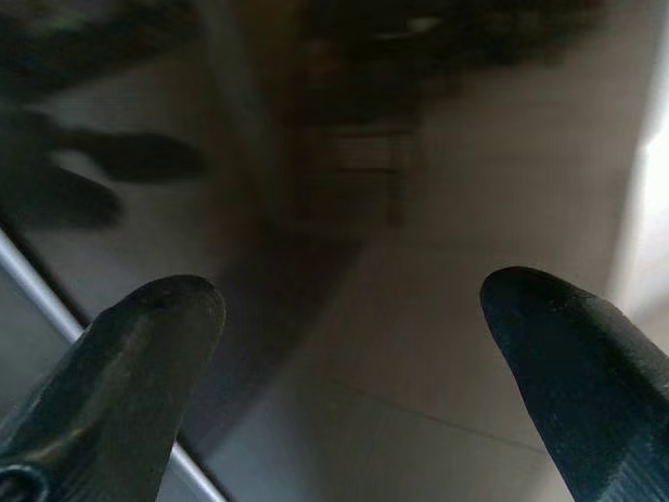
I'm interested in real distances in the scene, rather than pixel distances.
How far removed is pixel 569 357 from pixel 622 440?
0.01m

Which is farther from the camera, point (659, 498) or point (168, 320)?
point (168, 320)

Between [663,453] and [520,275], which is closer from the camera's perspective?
[663,453]

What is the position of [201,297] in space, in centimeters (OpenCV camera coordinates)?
(-2.8, 1.0, 9.3)

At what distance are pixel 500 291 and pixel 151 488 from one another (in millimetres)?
77

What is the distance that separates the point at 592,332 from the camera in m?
0.07

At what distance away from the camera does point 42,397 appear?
62 millimetres

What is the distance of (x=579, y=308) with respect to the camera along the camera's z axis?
74mm

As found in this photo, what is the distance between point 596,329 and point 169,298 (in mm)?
74

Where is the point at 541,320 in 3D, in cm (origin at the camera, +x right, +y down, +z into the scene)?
(3.8, 1.3, 8.0)

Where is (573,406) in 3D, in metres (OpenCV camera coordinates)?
(0.039, 0.025, 0.071)

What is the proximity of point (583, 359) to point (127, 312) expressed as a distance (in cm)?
7.5

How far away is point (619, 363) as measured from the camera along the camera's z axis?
0.06m

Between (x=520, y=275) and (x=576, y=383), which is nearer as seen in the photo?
(x=576, y=383)

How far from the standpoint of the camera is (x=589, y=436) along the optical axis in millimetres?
67

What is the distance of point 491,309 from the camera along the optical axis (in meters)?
0.10

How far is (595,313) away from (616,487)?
0.084 feet

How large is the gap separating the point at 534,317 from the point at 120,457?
0.07 m

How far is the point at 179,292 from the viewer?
0.09 metres

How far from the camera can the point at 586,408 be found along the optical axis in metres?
0.07

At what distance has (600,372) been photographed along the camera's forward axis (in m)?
0.07
